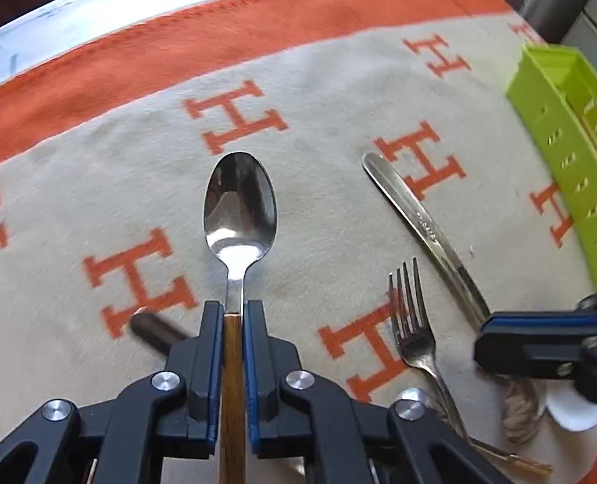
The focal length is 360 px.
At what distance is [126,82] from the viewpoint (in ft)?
0.63

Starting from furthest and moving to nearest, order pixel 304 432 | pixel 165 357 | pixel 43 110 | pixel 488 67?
pixel 488 67
pixel 43 110
pixel 165 357
pixel 304 432

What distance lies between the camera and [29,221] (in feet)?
0.51

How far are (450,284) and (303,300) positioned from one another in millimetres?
82

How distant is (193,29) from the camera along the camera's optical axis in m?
0.21

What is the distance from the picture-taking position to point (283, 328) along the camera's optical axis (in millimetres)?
163

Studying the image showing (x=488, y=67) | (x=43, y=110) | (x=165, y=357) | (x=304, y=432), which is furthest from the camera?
(x=488, y=67)

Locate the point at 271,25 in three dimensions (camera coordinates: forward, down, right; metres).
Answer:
(0.224, -0.155, -0.014)

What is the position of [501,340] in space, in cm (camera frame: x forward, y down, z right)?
(11.4, 3.7, 7.7)

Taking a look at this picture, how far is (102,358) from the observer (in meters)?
0.14

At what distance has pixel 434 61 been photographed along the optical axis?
23.8 centimetres

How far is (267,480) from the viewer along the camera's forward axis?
14.0 centimetres

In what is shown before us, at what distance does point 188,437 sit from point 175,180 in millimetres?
139

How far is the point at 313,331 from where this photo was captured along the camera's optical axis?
0.17m

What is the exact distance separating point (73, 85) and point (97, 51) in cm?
3.4

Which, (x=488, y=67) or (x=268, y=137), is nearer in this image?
(x=268, y=137)

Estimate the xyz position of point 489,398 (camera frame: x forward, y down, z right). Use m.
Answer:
(0.167, 0.088, 0.111)

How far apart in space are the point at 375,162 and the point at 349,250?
0.06m

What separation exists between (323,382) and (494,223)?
0.17 m

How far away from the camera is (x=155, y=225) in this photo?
0.17 meters

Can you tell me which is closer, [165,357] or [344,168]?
[165,357]

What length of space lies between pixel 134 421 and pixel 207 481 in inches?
4.03

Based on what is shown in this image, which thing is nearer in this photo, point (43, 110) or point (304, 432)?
point (304, 432)
